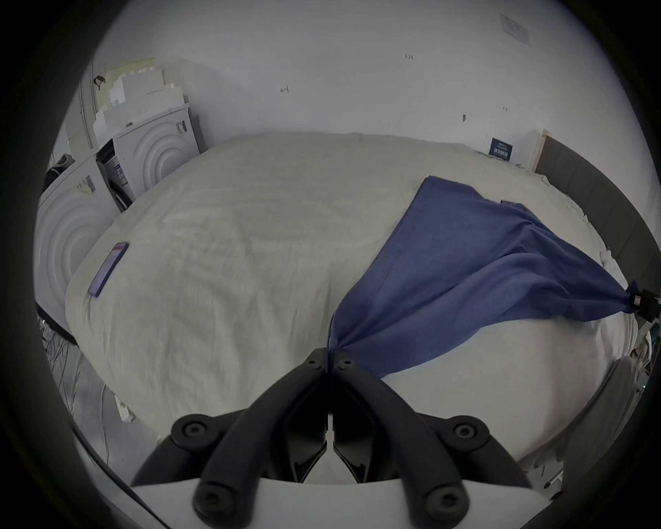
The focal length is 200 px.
1. Is pixel (x=434, y=172) or the shirt seen at (x=464, y=265) the nearer one?
shirt seen at (x=464, y=265)
2. Is pixel (x=270, y=251) or is pixel (x=230, y=344) the farther one from the camera?
pixel (x=270, y=251)
3. Measured from the camera, is pixel (x=434, y=301) farther than pixel (x=219, y=236)? Yes or no?
No
4. what's the real distance the shirt seen at (x=464, y=265) to pixel (x=232, y=372)
Give it in centimeters. Digits only.
32.0
5. 20 centimetres — is pixel (x=387, y=367) closer than that to the camera? Yes or no?
Yes
6. Estimate the distance from the camera to pixel (x=232, y=372). Give it in centimeters. Digits only.
16.3
